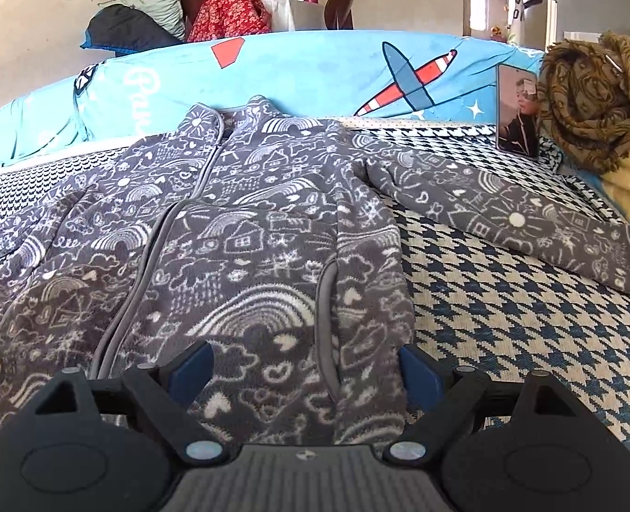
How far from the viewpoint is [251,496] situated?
0.043 meters

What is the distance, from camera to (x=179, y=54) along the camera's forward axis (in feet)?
1.686

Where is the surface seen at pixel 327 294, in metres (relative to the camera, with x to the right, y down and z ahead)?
(0.007, 0.023, 0.209)

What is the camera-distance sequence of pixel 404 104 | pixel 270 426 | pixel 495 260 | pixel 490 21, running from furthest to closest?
pixel 490 21 → pixel 404 104 → pixel 495 260 → pixel 270 426

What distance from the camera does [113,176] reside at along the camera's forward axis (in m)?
0.400

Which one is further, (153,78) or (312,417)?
(153,78)

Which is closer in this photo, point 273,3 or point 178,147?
point 178,147

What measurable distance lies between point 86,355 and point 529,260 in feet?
1.082

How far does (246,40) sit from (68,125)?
1.383 ft

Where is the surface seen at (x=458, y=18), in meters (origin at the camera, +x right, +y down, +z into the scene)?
(1.561, -2.567, 2.858)

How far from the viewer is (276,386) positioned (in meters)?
0.164

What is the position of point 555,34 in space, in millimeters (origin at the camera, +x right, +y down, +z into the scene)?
(1243, -1148, 1171)

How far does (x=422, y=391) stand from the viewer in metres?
0.102

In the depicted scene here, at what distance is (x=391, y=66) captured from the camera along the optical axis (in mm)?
491

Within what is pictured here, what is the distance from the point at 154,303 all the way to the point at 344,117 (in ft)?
1.364

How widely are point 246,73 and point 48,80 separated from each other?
154.8 centimetres

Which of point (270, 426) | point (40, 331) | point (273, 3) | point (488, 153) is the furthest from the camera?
point (273, 3)

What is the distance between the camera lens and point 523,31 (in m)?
1.600

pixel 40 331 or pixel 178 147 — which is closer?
pixel 40 331

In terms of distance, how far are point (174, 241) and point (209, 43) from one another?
1.481 feet

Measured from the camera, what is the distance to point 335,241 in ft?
0.841

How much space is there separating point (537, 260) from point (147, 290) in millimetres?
305

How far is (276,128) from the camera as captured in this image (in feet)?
1.514
